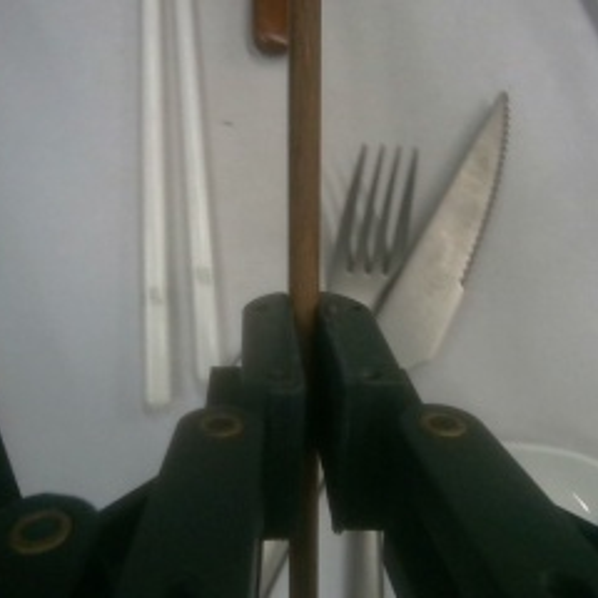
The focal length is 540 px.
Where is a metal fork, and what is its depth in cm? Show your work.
Pixel: (370, 255)
Edges: (343, 217), (408, 234)
Span in pixels = sqrt((408 - 343)**2 + (234 - 217)**2) = 67 px
True span ~ 2.2 cm
Distance from the camera = focal length * true span / span in pixels = 540 * 2.2 / 67 = 17.7 cm
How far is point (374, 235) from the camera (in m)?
0.179
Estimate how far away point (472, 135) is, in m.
0.188
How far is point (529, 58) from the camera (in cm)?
19.5
